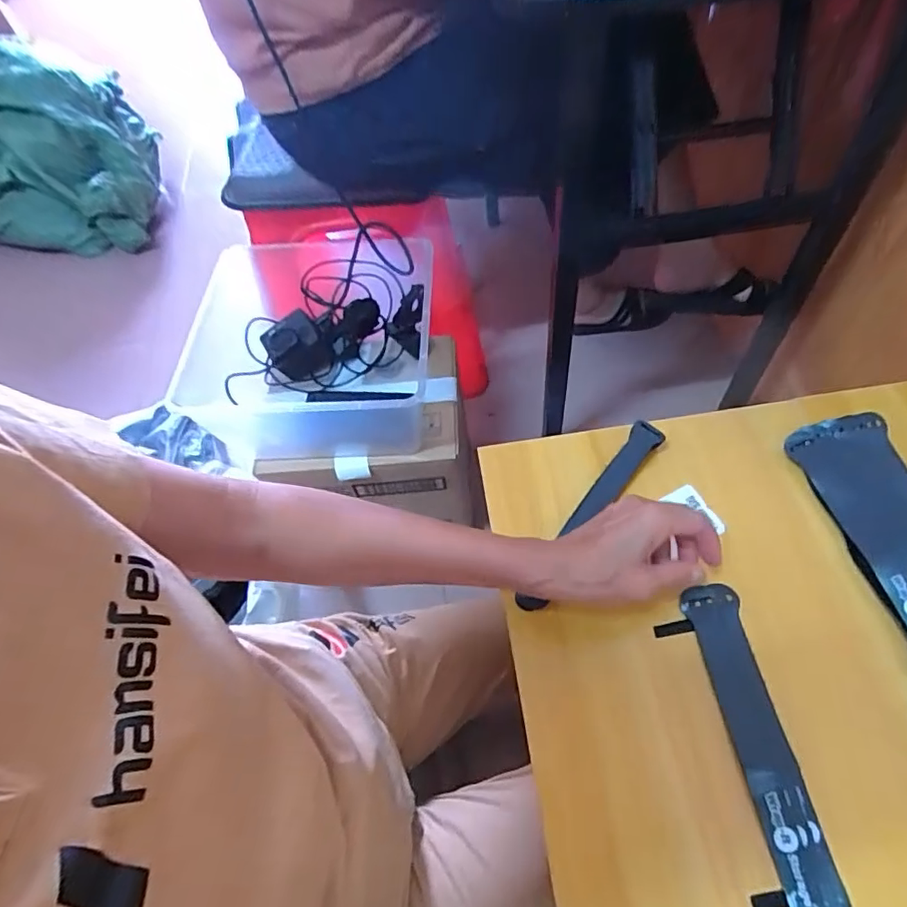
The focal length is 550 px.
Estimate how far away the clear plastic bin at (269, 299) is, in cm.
77.8
